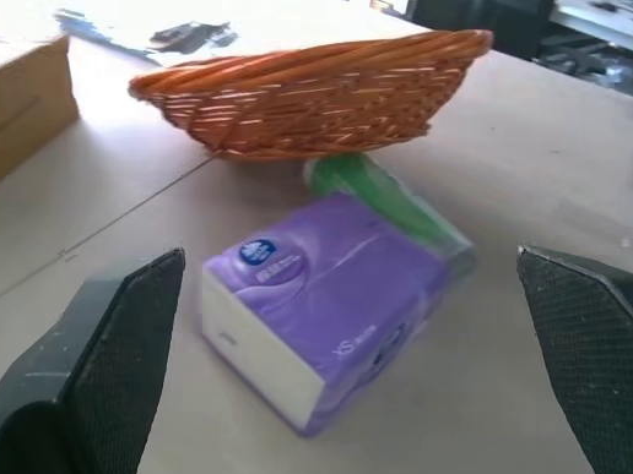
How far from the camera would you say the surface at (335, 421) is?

258 mm

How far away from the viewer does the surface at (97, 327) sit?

65 mm

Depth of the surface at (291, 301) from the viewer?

218 mm

